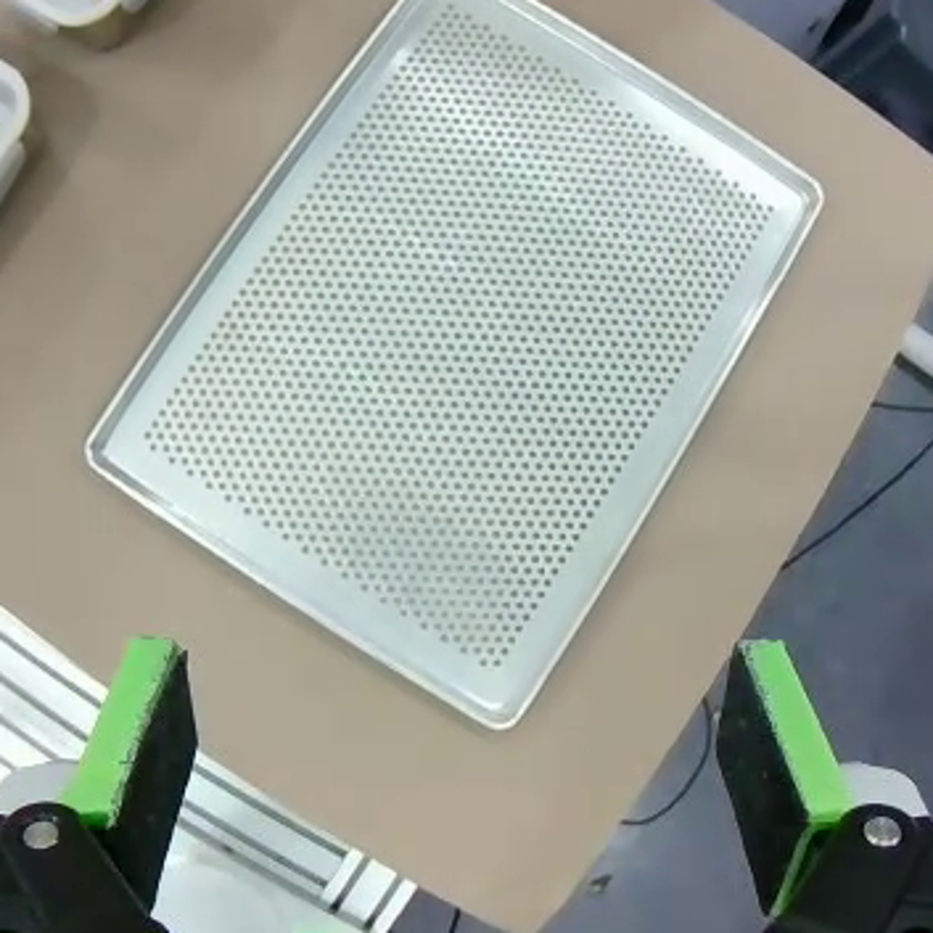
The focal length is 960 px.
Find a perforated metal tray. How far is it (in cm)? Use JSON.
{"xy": [421, 397], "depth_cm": 57.8}
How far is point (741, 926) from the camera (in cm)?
140.7
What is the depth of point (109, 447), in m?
0.563
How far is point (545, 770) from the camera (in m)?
0.557
